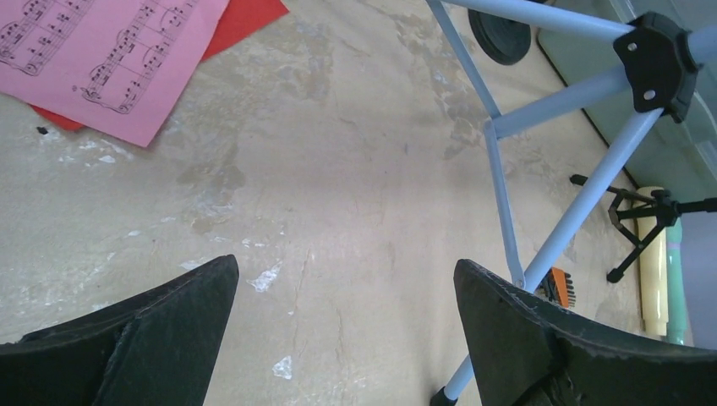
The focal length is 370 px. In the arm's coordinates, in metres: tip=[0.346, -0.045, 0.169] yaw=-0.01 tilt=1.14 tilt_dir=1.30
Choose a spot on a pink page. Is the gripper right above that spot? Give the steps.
Pink page: at (101, 57)
Spot straight below the gripper: (253, 276)
Error right in the image: about -0.117 m
Error up in the image: about 0.144 m
Image right, in the arm's axes = (cos(yaw), sin(yaw)) = (cos(-0.01), sin(-0.01)) = (1.000, -0.010)
Image up, in the arm's axes = (-sin(yaw), cos(yaw)) = (0.010, 1.000)
Move = error right * image right + error up * image up = -0.117 * (1.000, -0.010) + 0.144 * (0.010, 1.000) = (-0.116, 0.145) m
Goal = tip + move = (0.346, -0.045) + (-0.116, 0.145) = (0.230, 0.100) m
Length of the move = sqrt((-0.116)^2 + 0.145^2) = 0.186 m
Lined up (within 0.02 m)? 0.186 >= 0.02, so no
